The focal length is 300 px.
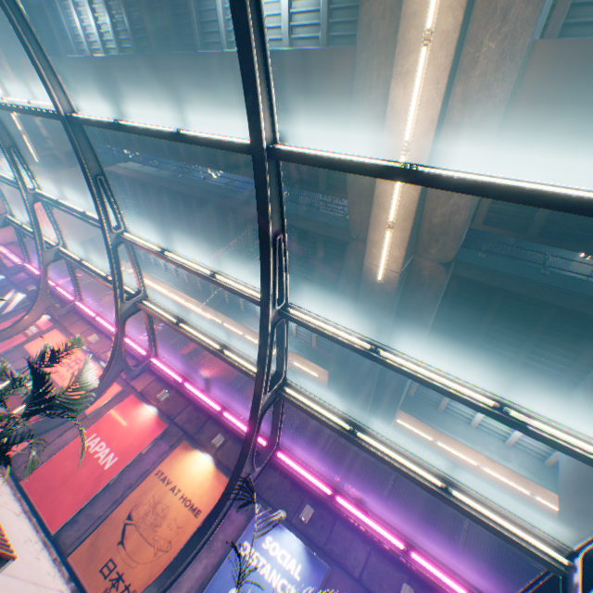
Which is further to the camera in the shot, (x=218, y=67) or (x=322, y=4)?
(x=218, y=67)

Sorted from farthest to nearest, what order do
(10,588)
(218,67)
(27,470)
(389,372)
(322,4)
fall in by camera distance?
(389,372) → (218,67) → (322,4) → (10,588) → (27,470)

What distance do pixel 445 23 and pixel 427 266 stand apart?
7.44m

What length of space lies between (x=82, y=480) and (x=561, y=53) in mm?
18954

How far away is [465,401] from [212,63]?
51.0 feet

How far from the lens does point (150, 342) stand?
13.3 metres

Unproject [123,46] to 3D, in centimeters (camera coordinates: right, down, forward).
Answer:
(-1008, -1457, 1730)

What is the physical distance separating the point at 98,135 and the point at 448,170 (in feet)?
96.1

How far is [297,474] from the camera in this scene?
31.7 ft

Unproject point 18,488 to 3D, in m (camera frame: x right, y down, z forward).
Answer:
(-9.71, 6.70, 10.34)

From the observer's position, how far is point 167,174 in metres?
24.8

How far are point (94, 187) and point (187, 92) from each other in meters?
8.30

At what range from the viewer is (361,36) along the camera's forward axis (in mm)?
8539

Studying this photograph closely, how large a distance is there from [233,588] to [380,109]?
48.2ft

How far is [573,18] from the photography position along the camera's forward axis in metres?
7.74

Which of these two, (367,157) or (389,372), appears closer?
(367,157)

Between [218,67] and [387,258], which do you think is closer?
[387,258]

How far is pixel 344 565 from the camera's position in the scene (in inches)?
343

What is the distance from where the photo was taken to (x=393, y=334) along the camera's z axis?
45.2 feet

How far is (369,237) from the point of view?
1112cm

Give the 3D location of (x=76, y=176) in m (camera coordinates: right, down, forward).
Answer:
(-19.98, -10.89, 26.92)

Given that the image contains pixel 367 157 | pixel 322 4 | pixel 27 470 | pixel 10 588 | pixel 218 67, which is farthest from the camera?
pixel 218 67

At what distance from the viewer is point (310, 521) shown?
9.55 meters
